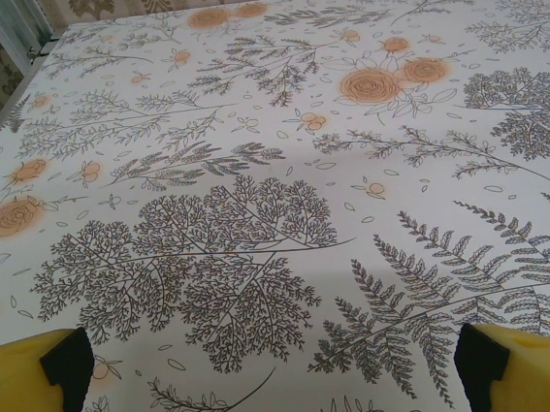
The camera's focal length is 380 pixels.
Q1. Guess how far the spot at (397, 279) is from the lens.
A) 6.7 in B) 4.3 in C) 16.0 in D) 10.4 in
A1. A

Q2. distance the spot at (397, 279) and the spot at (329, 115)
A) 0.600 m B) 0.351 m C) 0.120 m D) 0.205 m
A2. C

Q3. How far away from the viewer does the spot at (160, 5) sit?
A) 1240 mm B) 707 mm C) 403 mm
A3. C

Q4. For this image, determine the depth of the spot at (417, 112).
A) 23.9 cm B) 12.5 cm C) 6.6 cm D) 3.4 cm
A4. A

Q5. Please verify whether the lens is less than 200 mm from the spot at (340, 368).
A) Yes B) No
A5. A

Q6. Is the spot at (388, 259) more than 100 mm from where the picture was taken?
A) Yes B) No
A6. A

